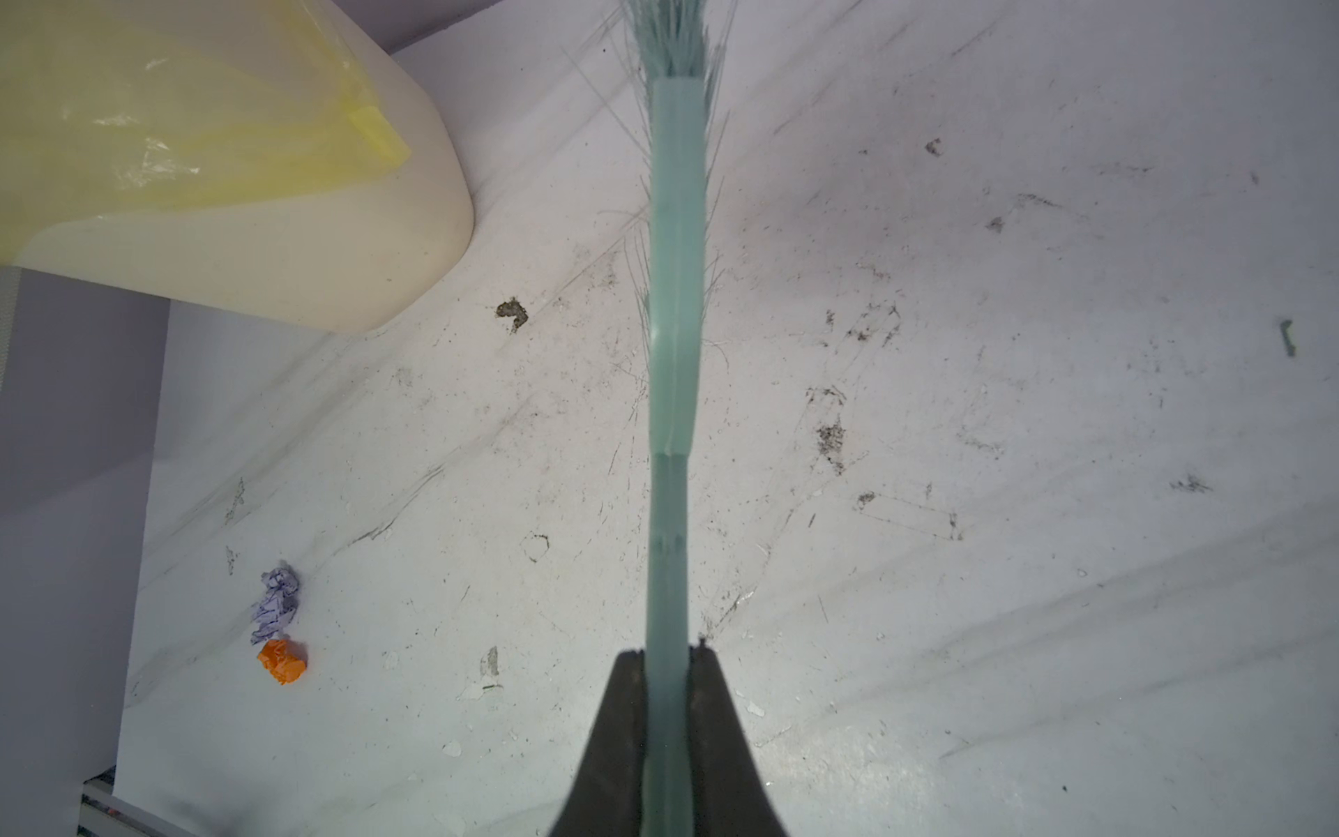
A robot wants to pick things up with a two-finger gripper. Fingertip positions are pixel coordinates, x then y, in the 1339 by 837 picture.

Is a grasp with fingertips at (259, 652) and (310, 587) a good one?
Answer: Yes

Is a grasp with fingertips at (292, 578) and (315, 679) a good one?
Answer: No

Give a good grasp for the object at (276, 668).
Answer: [[265, 556], [303, 631]]

